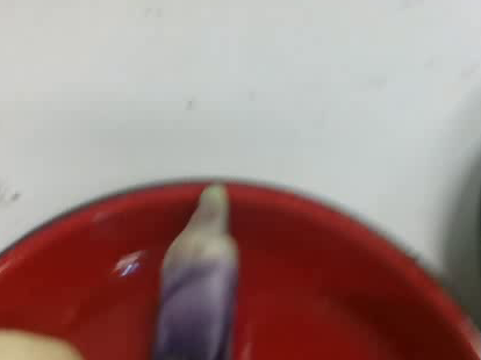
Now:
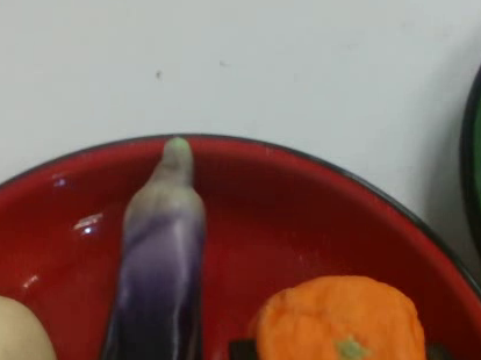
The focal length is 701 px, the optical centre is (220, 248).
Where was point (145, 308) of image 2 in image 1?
[183, 354]
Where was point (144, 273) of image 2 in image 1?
[182, 320]
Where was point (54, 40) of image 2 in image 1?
[86, 65]
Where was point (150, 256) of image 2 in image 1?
[188, 304]
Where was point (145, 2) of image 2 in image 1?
[176, 29]
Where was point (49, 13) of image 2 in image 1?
[81, 36]
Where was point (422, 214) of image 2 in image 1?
[443, 258]
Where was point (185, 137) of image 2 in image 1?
[222, 184]
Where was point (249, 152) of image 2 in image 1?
[281, 202]
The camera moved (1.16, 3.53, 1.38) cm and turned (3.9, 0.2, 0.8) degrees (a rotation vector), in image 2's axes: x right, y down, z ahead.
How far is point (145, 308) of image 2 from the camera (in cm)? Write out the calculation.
Match in image 1: (183, 354)
Lens distortion: small
Corrected for the turn = (183, 354) rotated by (-3.9, -0.2, -0.8) degrees = (182, 404)
Disparity in y = 404 - 308 = 96 px
Pixels from centre = 404 - 248 = 156 px
Depth = (focal length * move down - pixels from centre * move ahead) / disparity = (701 * 3.53 - 156 * 1.38) / 96 = (2474.53 - 215.28) / 96 = 2259.25 / 96 = 23.5 cm
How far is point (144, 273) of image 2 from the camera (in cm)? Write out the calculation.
Match in image 1: (182, 320)
Lens distortion: small
Corrected for the turn = (182, 320) rotated by (-3.9, -0.2, -0.8) degrees = (181, 369)
Disparity in y = 369 - 273 = 96 px
Pixels from centre = 369 - 248 = 121 px
Depth = (focal length * move down - pixels from centre * move ahead) / disparity = (701 * 3.53 - 121 * 1.38) / 96 = (2474.53 - 166.98) / 96 = 2307.55 / 96 = 24.0 cm
